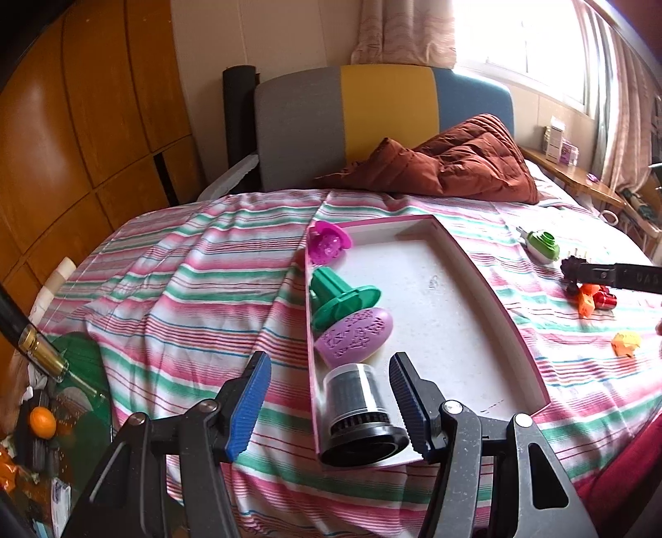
The camera is separated from the spot at pixel (237,189) by ninety-four centimetres.
From the camera's viewpoint, the farther of the spot at pixel (392,171) and the spot at pixel (460,95) is the spot at pixel (460,95).
Looking at the spot at pixel (325,259) and the spot at pixel (478,163), the camera sits closer to the spot at pixel (325,259).
The spot at pixel (353,153) sits ninety centimetres from the camera.
